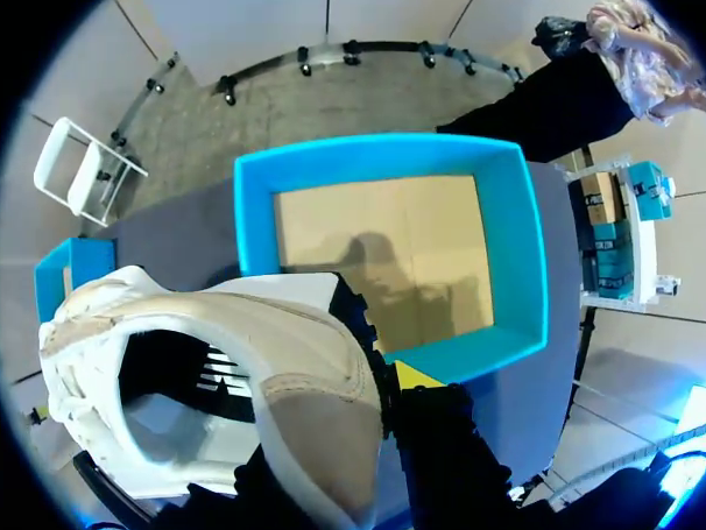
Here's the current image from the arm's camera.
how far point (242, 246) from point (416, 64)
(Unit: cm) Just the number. 175.0
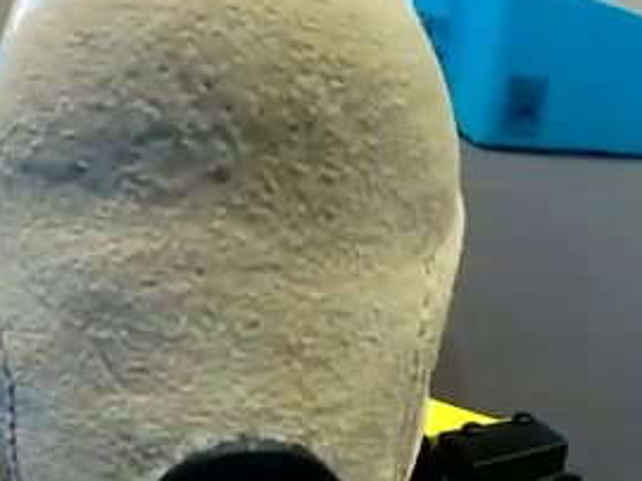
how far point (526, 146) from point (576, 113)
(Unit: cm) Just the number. 6.3
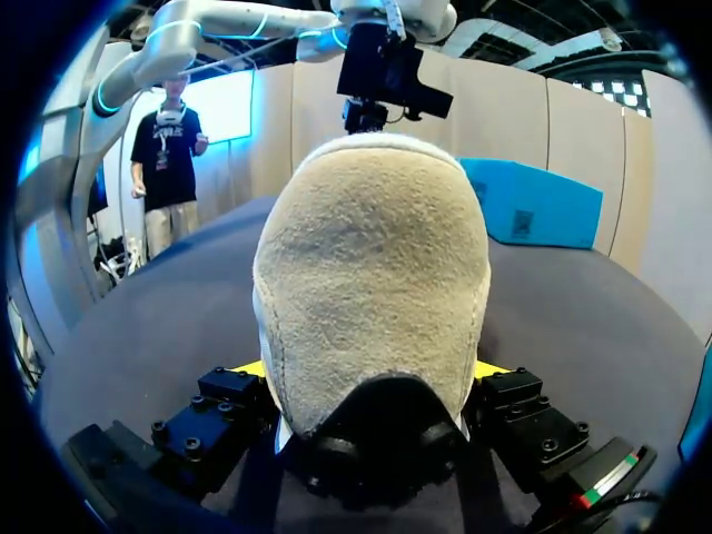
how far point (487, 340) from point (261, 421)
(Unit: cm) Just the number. 15.5
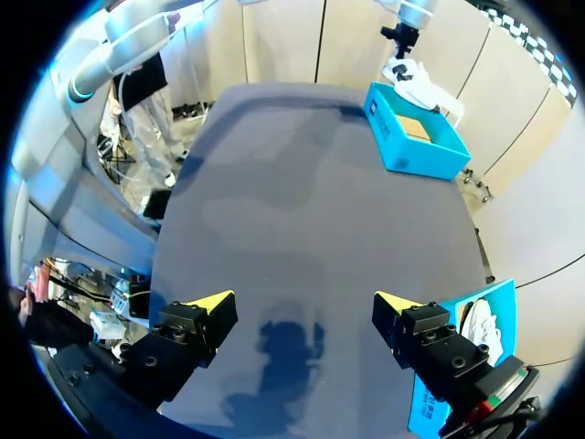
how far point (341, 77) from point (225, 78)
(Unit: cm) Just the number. 125.2
